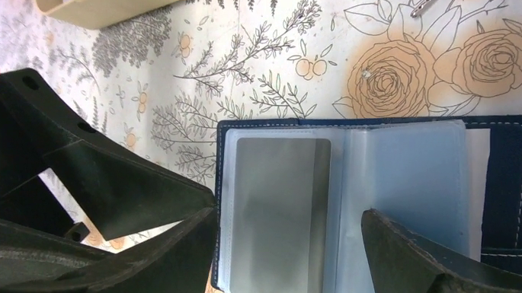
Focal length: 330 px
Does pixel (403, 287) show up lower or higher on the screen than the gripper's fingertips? lower
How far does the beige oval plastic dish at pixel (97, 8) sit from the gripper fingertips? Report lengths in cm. ~22.3 centimetres
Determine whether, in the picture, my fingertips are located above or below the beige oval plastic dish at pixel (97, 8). below
